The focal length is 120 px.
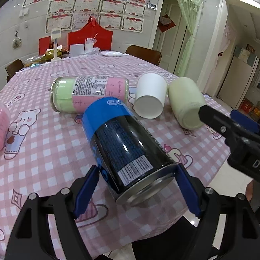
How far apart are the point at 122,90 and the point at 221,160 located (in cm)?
21.7

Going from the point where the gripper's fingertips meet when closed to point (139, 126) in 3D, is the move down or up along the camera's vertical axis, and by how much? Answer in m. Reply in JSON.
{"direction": "up", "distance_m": 0.042}

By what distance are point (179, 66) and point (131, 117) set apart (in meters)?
2.372

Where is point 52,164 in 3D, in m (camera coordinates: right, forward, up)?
(-0.105, 0.139, -0.045)

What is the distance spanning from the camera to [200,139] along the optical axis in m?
0.216

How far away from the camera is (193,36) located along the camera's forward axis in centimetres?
147.1

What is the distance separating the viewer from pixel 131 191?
0.271ft

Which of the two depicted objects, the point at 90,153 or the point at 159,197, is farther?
the point at 90,153

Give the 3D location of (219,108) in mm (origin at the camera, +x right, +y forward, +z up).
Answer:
(323, 354, 79)

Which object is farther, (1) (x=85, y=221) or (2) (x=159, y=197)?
(2) (x=159, y=197)

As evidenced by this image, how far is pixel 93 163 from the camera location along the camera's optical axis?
0.499 feet

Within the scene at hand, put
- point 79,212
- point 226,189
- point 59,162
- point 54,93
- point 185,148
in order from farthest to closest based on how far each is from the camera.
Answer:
point 226,189
point 185,148
point 54,93
point 59,162
point 79,212

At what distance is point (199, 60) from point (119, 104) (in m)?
2.317

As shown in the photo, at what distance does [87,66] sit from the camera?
48.4cm

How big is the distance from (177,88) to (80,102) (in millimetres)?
186

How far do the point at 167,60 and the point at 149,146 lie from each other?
8.169ft

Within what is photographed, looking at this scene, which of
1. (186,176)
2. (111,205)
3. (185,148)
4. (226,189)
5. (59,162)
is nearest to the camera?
(186,176)

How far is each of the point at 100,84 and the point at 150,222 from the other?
0.632 ft

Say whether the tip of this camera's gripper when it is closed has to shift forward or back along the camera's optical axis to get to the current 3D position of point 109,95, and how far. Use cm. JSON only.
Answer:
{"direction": "forward", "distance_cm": 4.3}

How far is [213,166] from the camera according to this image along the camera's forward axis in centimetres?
16.7

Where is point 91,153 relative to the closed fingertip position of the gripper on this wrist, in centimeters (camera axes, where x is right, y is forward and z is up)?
(-5.9, 3.3, 0.6)

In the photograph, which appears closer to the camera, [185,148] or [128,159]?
[128,159]

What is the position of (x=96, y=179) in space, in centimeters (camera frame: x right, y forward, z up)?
(-3.1, 10.4, -4.5)

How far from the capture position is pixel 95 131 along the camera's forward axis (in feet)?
0.386

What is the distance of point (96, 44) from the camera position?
908mm

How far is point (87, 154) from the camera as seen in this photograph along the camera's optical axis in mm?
162

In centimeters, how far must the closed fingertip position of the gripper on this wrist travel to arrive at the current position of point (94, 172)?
4.7
